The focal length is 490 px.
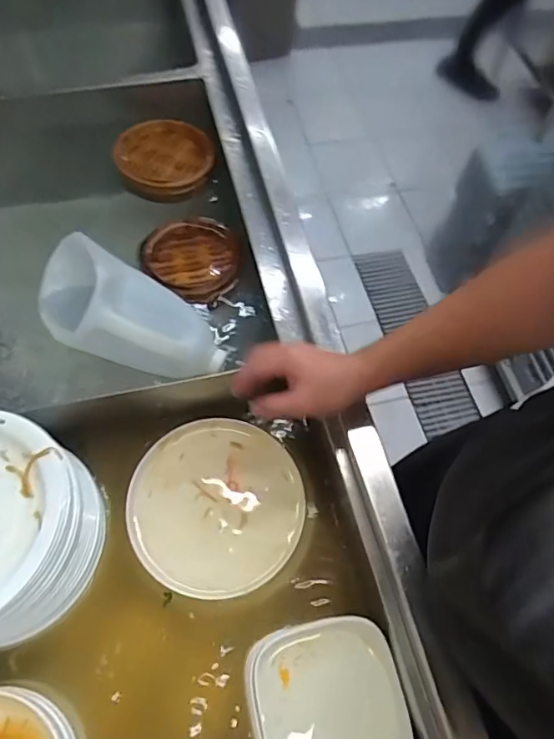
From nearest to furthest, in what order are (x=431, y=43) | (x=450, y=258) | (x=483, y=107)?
(x=450, y=258)
(x=431, y=43)
(x=483, y=107)

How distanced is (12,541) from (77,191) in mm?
768

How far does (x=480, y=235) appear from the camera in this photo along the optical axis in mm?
1623

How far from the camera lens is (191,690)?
0.570m

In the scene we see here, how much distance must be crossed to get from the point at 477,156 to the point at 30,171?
1156 mm

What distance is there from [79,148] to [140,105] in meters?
0.152

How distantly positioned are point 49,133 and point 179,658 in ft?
2.987

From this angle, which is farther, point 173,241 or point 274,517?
point 173,241

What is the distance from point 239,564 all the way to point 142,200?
2.059 ft

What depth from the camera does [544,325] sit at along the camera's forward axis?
17.20 inches

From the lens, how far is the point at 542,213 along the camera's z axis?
1.525 m

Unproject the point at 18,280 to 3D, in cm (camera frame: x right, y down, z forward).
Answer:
(-42.4, -14.6, 80.0)

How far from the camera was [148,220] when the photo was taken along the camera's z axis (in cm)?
86.9

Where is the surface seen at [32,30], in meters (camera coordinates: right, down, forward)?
(-0.601, -0.832, 1.195)

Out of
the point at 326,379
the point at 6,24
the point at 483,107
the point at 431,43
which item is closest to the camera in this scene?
the point at 326,379

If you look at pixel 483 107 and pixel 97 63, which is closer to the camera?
pixel 97 63

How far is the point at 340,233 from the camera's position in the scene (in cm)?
177.1

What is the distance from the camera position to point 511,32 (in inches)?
83.77

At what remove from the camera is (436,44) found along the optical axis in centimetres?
216.7

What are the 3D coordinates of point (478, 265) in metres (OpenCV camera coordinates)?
(0.711, -0.367, 1.720)

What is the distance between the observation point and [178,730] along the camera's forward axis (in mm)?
553

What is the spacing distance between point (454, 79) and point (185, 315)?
2.287 m

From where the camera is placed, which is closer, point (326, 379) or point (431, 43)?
point (326, 379)
